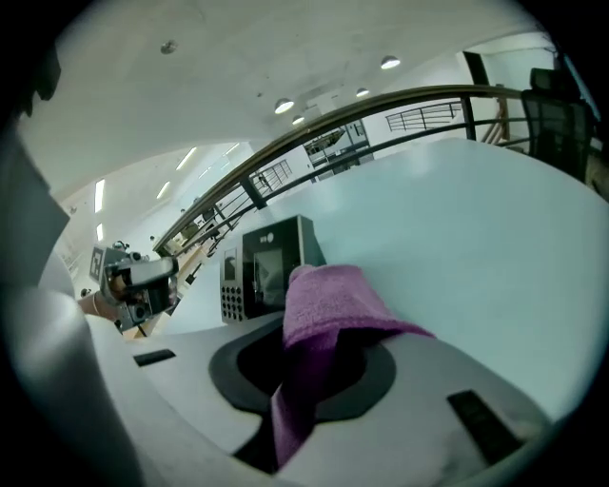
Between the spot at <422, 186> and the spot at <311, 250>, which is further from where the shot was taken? The spot at <422, 186>.
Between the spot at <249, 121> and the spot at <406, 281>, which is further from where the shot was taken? The spot at <249, 121>.
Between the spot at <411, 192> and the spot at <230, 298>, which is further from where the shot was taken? The spot at <411, 192>.
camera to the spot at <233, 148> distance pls 4.553 meters.
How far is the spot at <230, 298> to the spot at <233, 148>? 6.194 meters.
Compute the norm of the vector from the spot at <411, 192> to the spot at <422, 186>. 0.037 meters.
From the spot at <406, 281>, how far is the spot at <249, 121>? 5.656 meters.
